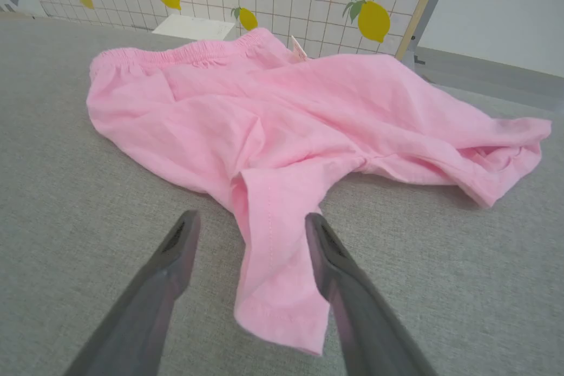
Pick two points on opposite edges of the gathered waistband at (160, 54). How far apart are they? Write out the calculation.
True size ≈ 18.0 cm
Endpoints: (91, 65), (275, 38)
Size in pixels = √((275 - 91)² + (65 - 38)²) = 186 px
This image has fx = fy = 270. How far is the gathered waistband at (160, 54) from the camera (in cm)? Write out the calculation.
Depth = focal length × true size / size in pixels = 270 × 18.0 / 186 = 26.1 cm
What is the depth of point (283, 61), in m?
0.250
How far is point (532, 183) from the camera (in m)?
0.204
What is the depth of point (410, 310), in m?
0.157
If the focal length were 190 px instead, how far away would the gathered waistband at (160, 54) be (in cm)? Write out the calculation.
Depth = focal length × true size / size in pixels = 190 × 18.0 / 186 = 18.4 cm
